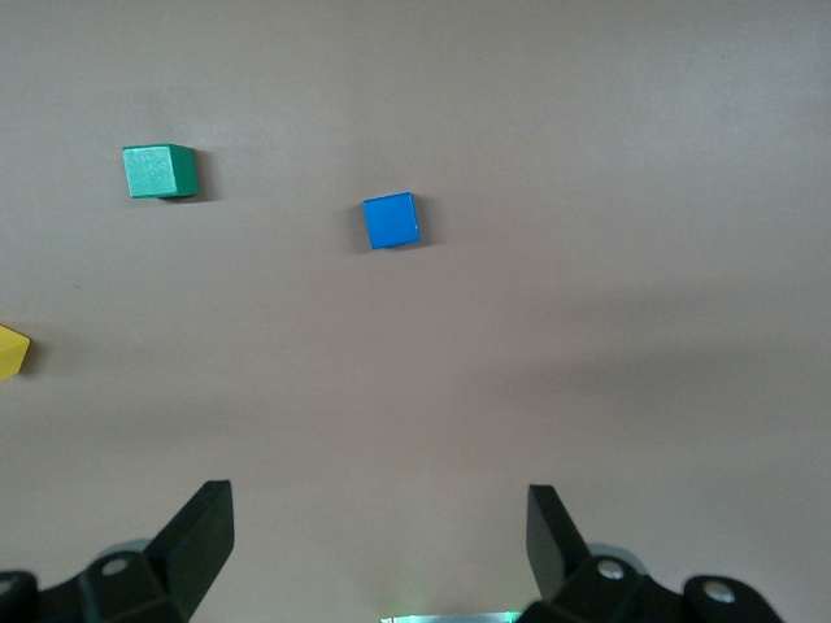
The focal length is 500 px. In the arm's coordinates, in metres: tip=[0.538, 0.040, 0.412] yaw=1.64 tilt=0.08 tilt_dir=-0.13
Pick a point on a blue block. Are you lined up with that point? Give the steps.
Blue block: pixel (391, 214)
Going straight down, the gripper lands at: (411, 295)
Gap right in the image ≈ -0.018 m
Gap up in the image ≈ 0.089 m
Image right, in the arm's axes = (cos(yaw), sin(yaw)) = (cos(1.64), sin(1.64)) = (-0.069, 0.998)
Image up, in the arm's axes = (-sin(yaw), cos(yaw)) = (-0.998, -0.069)
Move = gap right · image right + gap up · image up = -0.018 · (-0.069, 0.998) + 0.089 · (-0.998, -0.069) = (-0.088, -0.024) m
Goal = tip + move = (0.538, 0.040) + (-0.088, -0.024) = (0.450, 0.016) m
Distance to move = √((-0.088)² + (-0.024)²) = 0.091 m
Lined up (within 0.02 m)? 0.091 ≥ 0.02, so no
